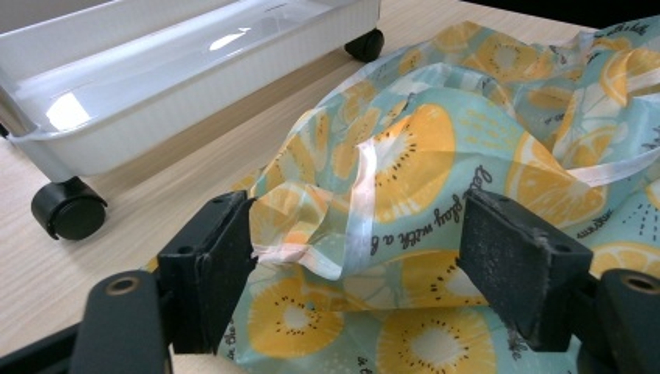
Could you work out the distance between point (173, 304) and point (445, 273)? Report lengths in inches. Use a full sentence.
The actual distance between point (173, 304) and point (445, 273) is close to 3.2 inches.

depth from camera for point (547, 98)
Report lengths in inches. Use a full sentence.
Point (547, 98) is at a depth of 9.4 inches.

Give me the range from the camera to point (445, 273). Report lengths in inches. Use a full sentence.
From the lens, point (445, 273) is about 4.3 inches away.

